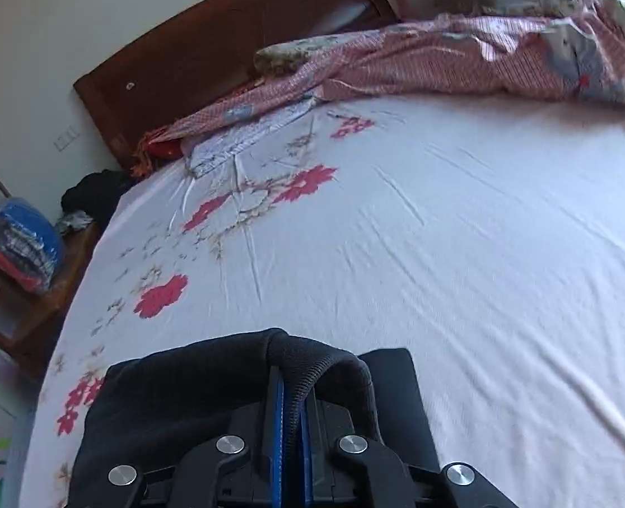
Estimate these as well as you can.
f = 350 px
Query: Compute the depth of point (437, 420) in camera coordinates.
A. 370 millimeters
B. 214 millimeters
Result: B
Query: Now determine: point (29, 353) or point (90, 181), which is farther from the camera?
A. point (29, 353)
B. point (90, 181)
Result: B
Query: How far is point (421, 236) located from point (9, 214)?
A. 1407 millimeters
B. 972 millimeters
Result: A
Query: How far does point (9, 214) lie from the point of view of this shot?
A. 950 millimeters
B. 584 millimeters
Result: A
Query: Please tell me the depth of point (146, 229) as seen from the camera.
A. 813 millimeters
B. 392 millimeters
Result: A
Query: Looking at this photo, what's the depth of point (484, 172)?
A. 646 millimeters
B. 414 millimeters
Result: B
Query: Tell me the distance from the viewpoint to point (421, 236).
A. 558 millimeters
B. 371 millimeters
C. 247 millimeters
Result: B
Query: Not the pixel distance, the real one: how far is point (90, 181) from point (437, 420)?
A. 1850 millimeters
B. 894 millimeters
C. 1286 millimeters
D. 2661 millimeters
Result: A
